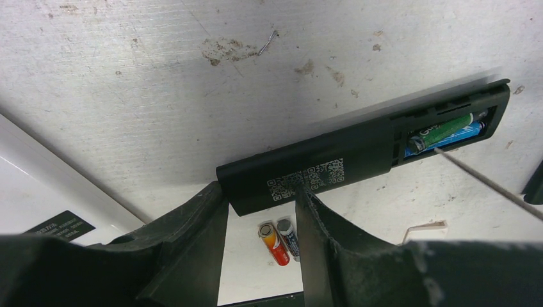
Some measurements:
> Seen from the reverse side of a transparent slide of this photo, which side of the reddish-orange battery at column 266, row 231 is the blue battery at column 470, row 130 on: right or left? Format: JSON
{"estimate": "left"}
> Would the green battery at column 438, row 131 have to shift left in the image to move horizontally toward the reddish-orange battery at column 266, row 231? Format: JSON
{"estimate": "yes"}
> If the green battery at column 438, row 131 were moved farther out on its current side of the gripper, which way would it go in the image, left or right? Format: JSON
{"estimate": "right"}
